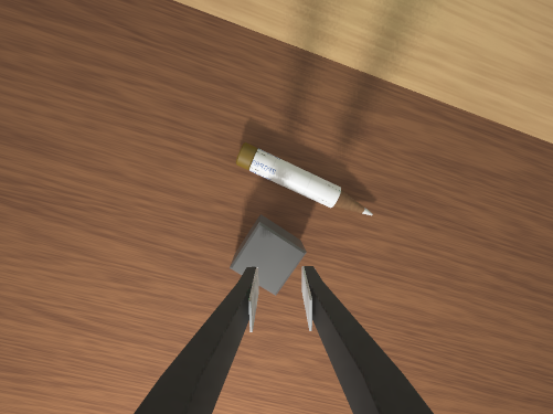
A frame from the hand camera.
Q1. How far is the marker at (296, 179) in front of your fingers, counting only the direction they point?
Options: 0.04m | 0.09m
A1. 0.04m

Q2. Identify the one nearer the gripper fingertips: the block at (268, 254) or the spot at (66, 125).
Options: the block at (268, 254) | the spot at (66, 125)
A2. the block at (268, 254)

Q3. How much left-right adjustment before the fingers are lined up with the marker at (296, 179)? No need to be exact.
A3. Right by 0.01m.

